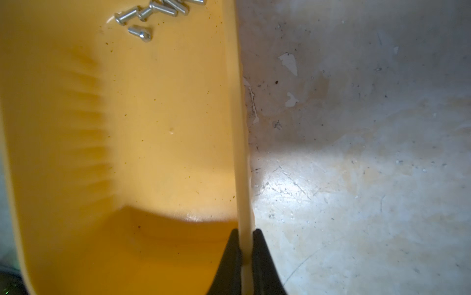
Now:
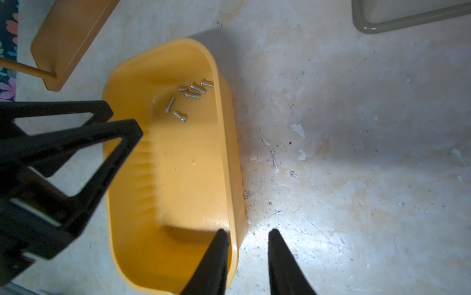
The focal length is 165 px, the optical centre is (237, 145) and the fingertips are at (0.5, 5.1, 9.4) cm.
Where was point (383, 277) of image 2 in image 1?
[361, 234]
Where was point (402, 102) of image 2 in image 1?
[435, 26]
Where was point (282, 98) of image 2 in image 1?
[270, 11]
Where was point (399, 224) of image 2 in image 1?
[390, 183]
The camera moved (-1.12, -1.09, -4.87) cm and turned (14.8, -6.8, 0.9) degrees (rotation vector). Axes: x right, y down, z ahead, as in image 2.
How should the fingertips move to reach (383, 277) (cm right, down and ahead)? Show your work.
Match in image 1: (361, 234)
Lens distortion: small
Corrected for the turn = (361, 234) rotated by (-14.8, 6.8, -0.9) degrees = (431, 314)
Disparity in x = 431 − 383 = 48 px
Pixels from centre = 431 − 237 = 194 px
Depth = (focal length × move right − pixels from centre × move ahead) ÷ disparity = (165 × (-1.12) − 194 × (-4.87)) ÷ 48 = (-184.8 − (-944.78)) ÷ 48 = 759.98 ÷ 48 = 15.8 cm
Right of the camera ≈ 14.0 cm
Down from the camera ≈ 11.8 cm
From the fingertips = (right, down, depth) − fingertips = (14.0, 11.8, 15.8) − (0.5, 5.1, 9.4) = (13.5, 6.7, 6.4) cm
Between the fingers? no
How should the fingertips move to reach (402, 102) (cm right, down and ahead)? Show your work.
Match in image 1: (435, 26)
Lens distortion: small
Corrected for the turn = (435, 26) rotated by (-14.8, 6.8, -0.9) degrees = (452, 66)
Disparity in x = 452 − 402 = 50 px
Pixels from centre = 452 − 237 = 215 px
Depth = (focal length × move right − pixels from centre × move ahead) ÷ disparity = (165 × (-1.12) − 215 × (-4.87)) ÷ 50 = (-184.8 − (-1047.05)) ÷ 50 = 862.25 ÷ 50 = 17.2 cm
Right of the camera ≈ 17.2 cm
Down from the camera ≈ -4.3 cm
From the fingertips = (right, down, depth) − fingertips = (17.2, -4.3, 17.2) − (0.5, 5.1, 9.4) = (16.7, -9.4, 7.8) cm
Between the fingers? no
